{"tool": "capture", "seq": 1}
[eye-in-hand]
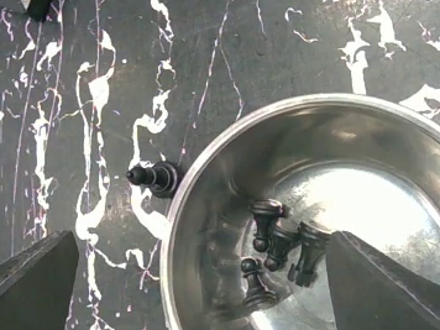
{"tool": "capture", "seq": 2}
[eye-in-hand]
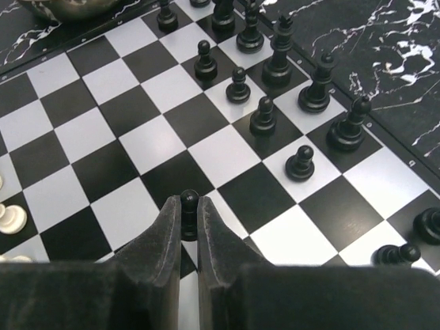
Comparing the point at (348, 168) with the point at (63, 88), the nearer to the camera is the point at (348, 168).
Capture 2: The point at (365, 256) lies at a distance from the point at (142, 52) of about 7.7 inches.
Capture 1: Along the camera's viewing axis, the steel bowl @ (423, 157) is 8.2 inches out.
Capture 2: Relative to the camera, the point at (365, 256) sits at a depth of 6.9 inches.
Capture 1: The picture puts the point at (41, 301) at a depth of 4.6 inches.
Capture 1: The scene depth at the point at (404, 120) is 7.8 inches.
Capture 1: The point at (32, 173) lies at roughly 12.7 inches from the camera.
